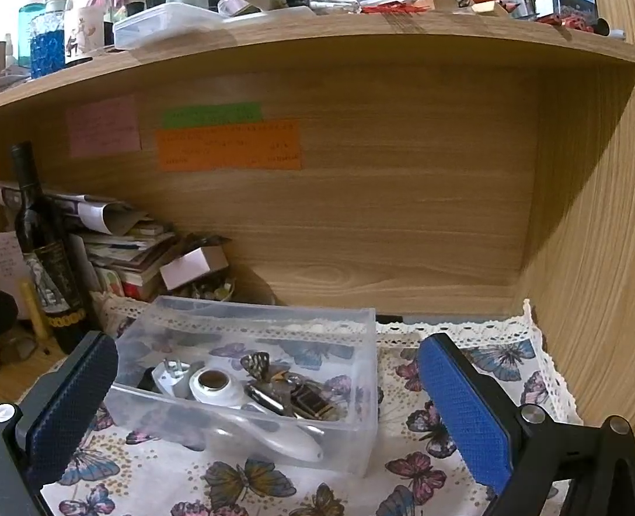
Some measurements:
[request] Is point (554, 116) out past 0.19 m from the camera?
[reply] Yes.
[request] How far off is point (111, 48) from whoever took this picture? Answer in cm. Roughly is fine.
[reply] About 23 cm.
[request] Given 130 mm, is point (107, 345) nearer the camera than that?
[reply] Yes.
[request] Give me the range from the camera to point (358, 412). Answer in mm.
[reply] That's 341 mm.
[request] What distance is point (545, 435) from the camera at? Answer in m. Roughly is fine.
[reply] Looks like 0.06 m.
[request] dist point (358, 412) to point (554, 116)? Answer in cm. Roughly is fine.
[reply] The distance is about 39 cm.
